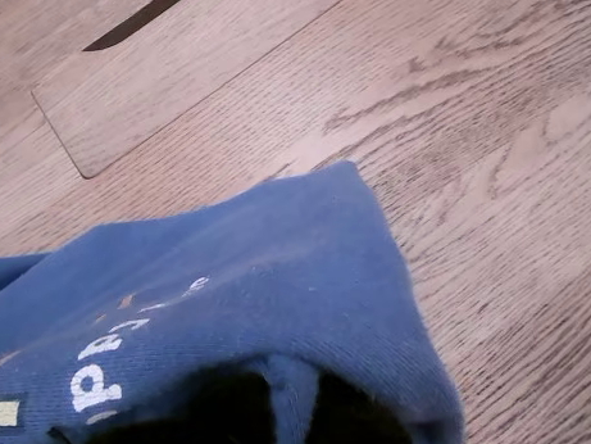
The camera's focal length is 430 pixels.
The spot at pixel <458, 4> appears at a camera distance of 27.3 cm.
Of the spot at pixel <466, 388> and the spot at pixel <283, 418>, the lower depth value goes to the spot at pixel <283, 418>.
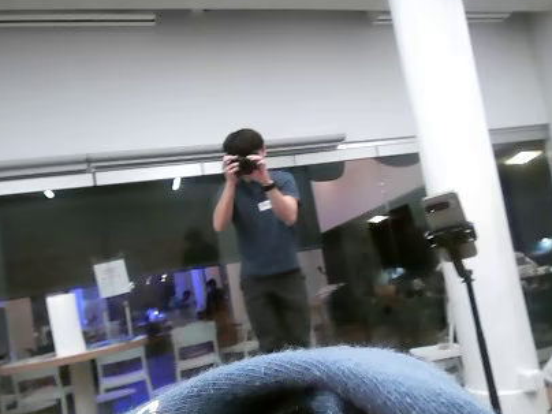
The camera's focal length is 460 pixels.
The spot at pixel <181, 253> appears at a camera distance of 375.3 cm.
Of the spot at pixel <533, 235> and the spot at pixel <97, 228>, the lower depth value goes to the spot at pixel <97, 228>.
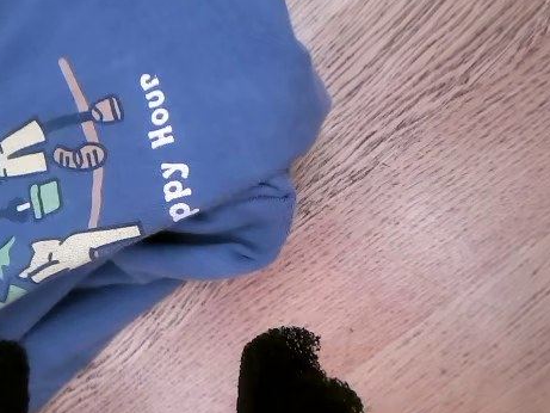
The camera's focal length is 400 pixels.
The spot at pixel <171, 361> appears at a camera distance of 21.2 cm.
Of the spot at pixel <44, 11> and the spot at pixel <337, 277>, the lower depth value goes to the spot at pixel <44, 11>.
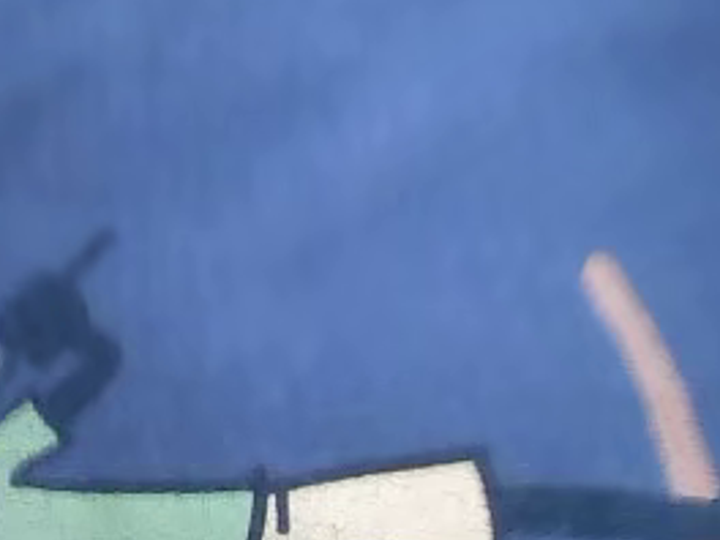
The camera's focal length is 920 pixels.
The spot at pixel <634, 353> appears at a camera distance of 14.7 cm.
